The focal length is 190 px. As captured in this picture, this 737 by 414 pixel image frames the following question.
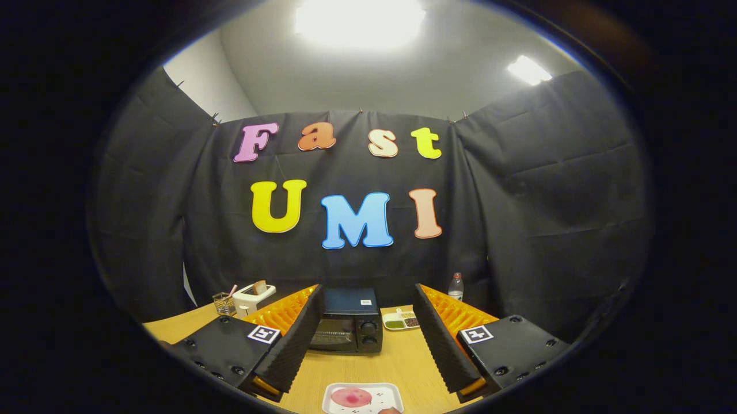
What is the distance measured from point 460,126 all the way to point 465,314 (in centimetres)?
138.8

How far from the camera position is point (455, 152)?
3.559 feet

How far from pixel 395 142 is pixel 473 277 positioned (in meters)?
1.022

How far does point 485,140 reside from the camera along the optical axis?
0.878m

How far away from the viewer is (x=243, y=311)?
1.284ft

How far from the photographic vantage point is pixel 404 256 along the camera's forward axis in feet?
2.956

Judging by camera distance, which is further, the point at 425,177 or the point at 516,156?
the point at 425,177

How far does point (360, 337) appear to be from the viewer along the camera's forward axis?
0.344m

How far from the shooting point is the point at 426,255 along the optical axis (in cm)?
92.0

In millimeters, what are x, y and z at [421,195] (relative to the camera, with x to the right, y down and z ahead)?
(260, -94, 994)

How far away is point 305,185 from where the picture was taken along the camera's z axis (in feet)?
3.014

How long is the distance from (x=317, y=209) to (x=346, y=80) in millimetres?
1611

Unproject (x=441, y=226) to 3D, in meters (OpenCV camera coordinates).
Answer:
(0.374, 0.105, 0.969)

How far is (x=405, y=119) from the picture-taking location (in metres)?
1.148

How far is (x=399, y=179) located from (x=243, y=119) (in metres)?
1.239

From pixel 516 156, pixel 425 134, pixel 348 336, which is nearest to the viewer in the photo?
pixel 348 336

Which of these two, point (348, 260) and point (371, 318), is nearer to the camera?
point (371, 318)
